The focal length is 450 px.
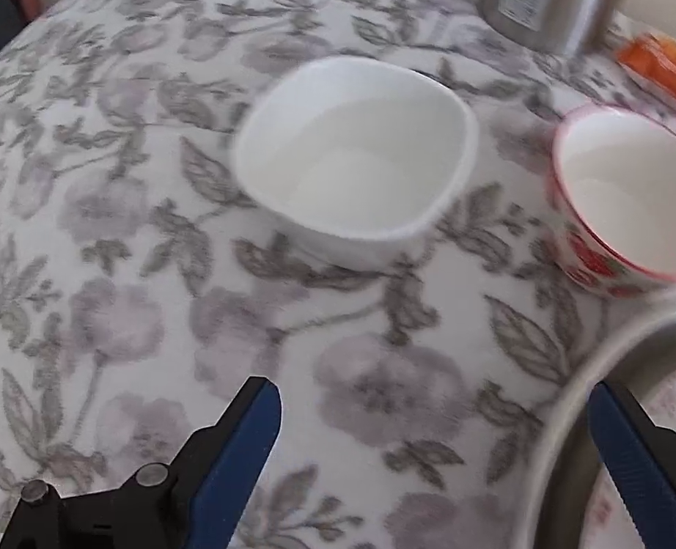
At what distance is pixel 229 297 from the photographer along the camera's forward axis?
24.0 centimetres

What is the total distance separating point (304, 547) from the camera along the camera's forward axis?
7.26 inches

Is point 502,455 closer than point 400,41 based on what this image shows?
Yes

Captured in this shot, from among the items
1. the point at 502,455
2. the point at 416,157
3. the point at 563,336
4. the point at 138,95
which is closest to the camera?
the point at 502,455

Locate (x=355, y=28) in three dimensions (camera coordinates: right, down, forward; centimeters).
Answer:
(0.6, -20.3, 33.5)

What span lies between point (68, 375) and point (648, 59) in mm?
473

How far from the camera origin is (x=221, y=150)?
0.28 metres

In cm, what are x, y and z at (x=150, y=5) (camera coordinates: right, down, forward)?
(-20.9, -26.8, 37.7)

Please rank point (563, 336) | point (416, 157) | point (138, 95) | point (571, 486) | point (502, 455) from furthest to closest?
point (138, 95)
point (416, 157)
point (563, 336)
point (502, 455)
point (571, 486)

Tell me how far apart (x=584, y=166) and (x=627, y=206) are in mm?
43

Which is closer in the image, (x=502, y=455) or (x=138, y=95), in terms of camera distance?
(x=502, y=455)

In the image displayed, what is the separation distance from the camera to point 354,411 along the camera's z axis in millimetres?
211

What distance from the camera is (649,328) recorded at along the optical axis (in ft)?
0.53

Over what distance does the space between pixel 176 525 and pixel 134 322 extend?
0.19 meters

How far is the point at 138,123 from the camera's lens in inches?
11.75

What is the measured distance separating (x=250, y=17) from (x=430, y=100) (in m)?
0.23

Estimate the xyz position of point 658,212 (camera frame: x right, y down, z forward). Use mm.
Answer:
(200, -40, 230)

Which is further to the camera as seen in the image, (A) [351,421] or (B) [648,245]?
(B) [648,245]

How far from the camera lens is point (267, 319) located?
0.23 m

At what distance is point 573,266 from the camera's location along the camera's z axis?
0.21 m

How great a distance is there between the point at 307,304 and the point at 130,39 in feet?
1.05

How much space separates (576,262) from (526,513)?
131 mm

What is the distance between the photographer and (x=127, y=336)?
233 mm
